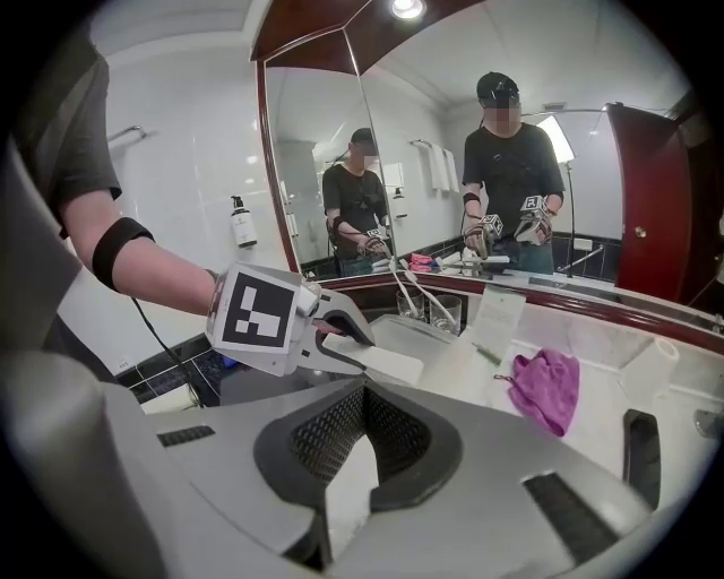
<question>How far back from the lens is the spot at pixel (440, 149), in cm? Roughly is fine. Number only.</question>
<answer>100</answer>
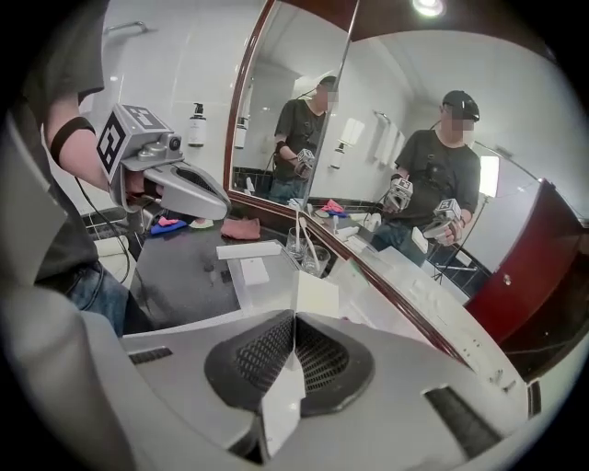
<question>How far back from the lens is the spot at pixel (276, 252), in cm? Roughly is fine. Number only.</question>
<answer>44</answer>
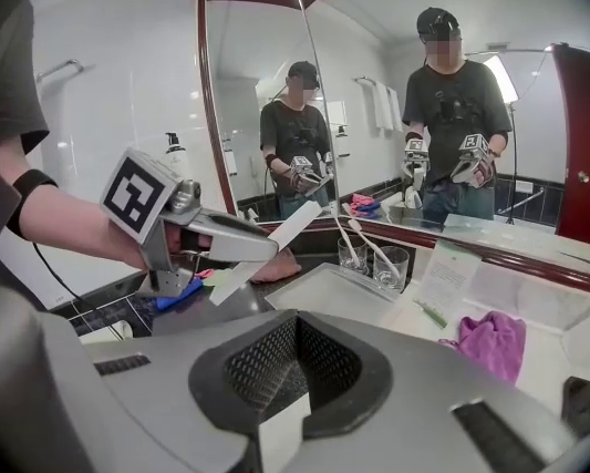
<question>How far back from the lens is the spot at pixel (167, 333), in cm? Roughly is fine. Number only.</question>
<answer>33</answer>
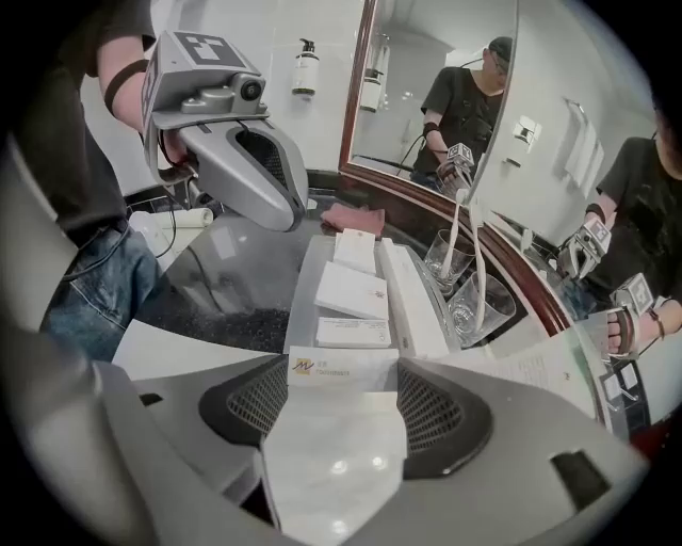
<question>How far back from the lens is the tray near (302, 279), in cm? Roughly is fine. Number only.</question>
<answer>19</answer>
